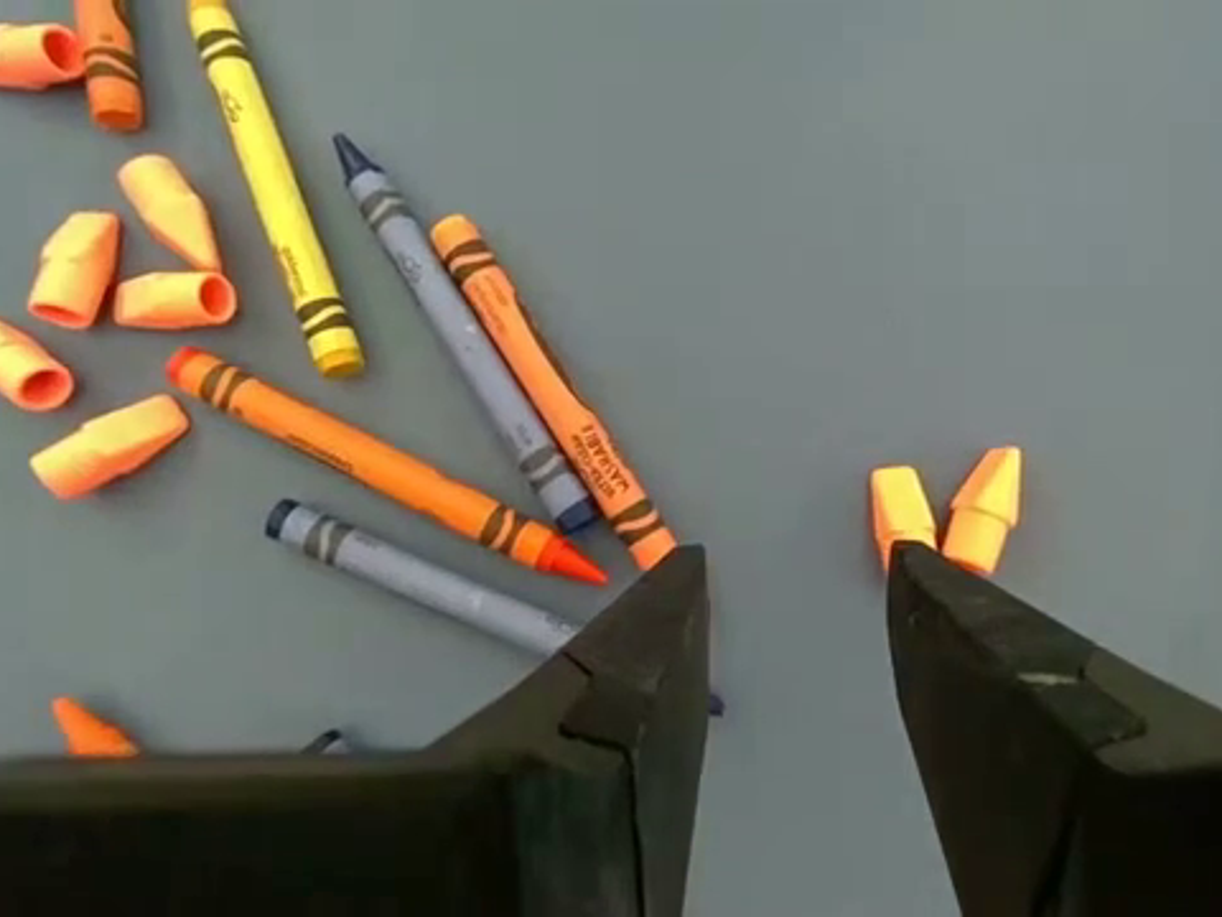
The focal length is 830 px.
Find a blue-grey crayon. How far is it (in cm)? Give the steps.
Position in the image: (543, 462)
Opposite edges: (338, 135), (582, 526)
Size in pixels = sqrt((582 - 338)^2 + (526 - 135)^2) = 461 px
Physical size ≈ 9.3 cm
Distance = focal length * physical size / size in pixels = 830 * 9.3 / 461 = 16.7 cm
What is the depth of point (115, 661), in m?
0.15
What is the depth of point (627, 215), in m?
0.17
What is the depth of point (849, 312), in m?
0.17
